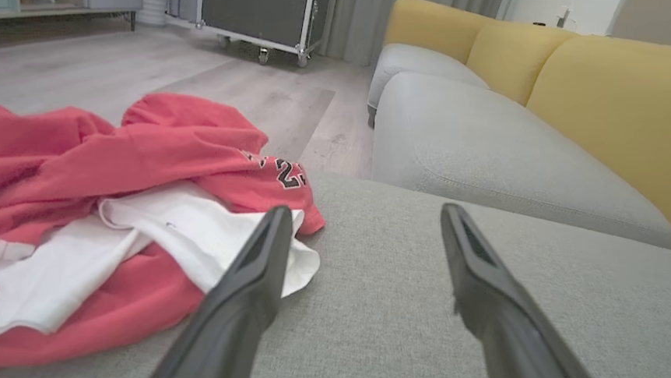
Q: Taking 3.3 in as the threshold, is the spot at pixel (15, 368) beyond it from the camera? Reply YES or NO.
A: YES.
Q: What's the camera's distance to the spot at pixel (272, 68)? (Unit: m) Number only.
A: 2.603
